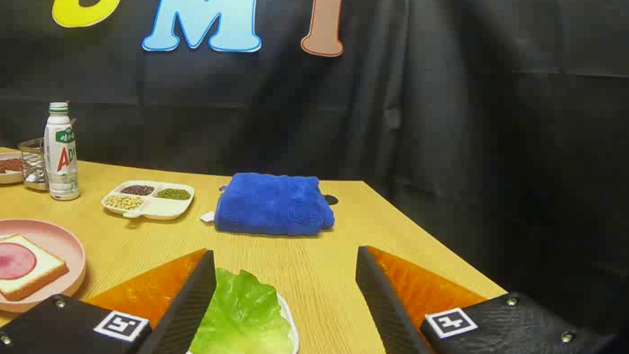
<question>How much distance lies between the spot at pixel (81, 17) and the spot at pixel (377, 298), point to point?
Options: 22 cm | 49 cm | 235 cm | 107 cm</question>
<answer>107 cm</answer>
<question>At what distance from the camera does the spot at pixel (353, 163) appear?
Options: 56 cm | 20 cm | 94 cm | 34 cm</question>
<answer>94 cm</answer>
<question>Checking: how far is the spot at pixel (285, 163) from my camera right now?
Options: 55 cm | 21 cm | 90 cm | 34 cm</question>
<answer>90 cm</answer>
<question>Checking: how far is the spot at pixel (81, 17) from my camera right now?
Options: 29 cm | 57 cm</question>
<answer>57 cm</answer>
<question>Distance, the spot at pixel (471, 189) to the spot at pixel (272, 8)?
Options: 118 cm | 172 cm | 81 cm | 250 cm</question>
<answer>81 cm</answer>
